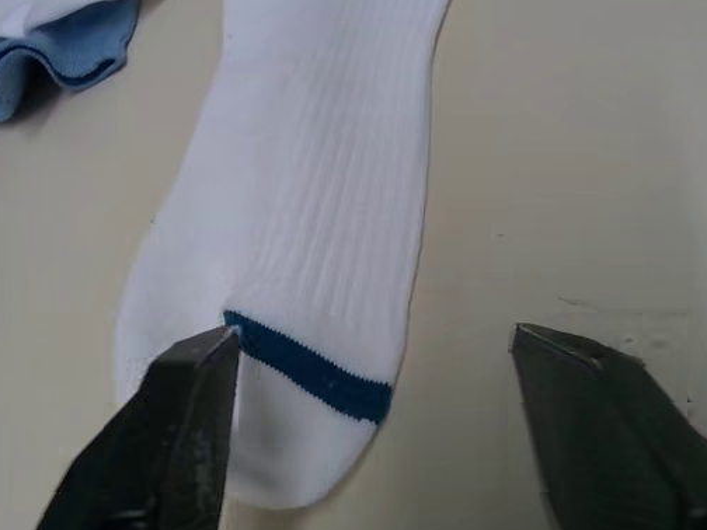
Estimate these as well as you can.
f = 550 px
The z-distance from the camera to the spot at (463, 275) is 110 mm.
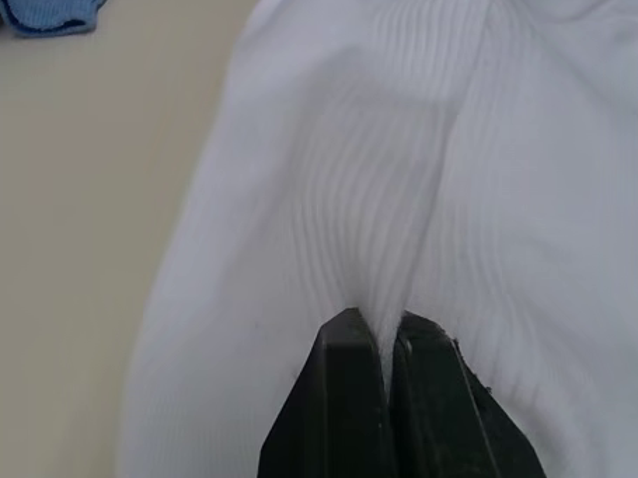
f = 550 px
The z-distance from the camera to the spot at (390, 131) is 126 mm.
